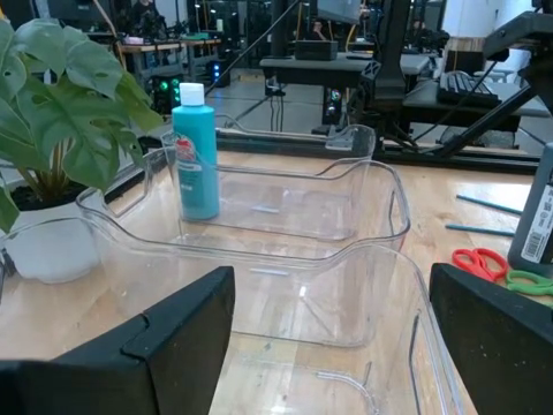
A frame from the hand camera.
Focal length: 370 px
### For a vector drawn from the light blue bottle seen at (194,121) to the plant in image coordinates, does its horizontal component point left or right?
left

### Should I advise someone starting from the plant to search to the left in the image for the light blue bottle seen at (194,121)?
no

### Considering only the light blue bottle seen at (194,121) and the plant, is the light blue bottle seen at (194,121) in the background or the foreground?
the background

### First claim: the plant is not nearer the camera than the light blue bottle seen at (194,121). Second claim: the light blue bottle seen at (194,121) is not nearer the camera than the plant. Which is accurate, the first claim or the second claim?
the second claim

